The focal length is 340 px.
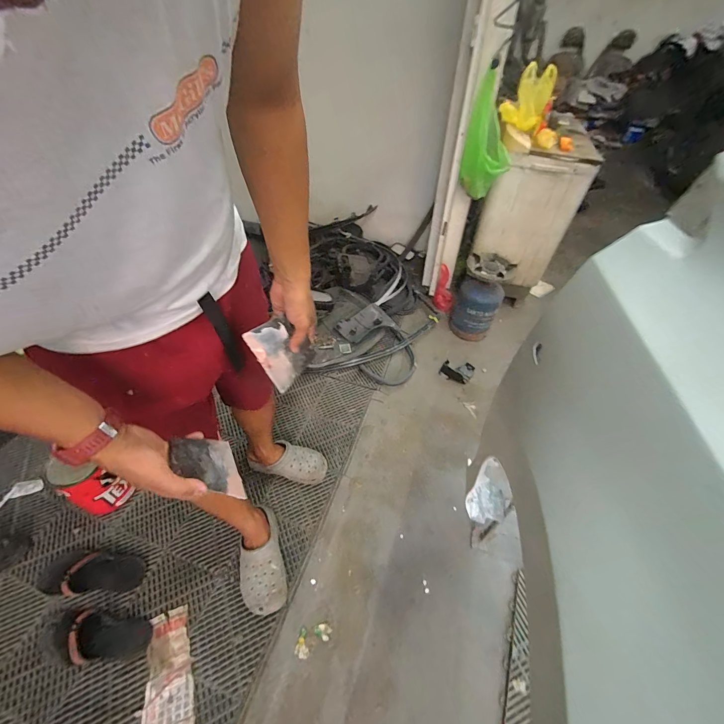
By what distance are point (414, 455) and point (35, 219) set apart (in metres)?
1.21

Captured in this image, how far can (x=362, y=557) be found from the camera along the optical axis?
39.92 inches

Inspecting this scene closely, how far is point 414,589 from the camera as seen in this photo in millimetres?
968

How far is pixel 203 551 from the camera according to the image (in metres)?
1.00

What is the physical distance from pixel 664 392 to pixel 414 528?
3.134ft

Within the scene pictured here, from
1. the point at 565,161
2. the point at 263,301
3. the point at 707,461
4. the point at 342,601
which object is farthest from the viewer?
the point at 565,161

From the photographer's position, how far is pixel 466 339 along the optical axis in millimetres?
1667

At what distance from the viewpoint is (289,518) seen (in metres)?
1.07

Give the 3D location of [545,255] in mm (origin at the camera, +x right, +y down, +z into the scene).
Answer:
(836, -483, 1533)

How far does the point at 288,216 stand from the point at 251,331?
189 mm

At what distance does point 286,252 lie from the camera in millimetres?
506

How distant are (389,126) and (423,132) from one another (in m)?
0.20

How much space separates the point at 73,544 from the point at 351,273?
151.3 cm

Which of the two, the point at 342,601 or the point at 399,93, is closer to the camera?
the point at 342,601

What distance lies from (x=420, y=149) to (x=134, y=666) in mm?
2341

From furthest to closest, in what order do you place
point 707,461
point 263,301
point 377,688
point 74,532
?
point 74,532 > point 377,688 > point 263,301 > point 707,461

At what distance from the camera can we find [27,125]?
0.18 meters

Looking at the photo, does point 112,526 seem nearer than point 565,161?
Yes

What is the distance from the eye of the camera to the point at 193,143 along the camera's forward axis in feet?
0.88

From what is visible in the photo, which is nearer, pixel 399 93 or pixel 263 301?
pixel 263 301

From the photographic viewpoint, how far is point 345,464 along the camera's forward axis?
1.20m

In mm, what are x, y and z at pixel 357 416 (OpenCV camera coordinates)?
(-17, 218, 1337)

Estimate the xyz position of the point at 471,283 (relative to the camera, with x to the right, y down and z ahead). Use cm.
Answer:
(49.5, -35.6, 152.9)
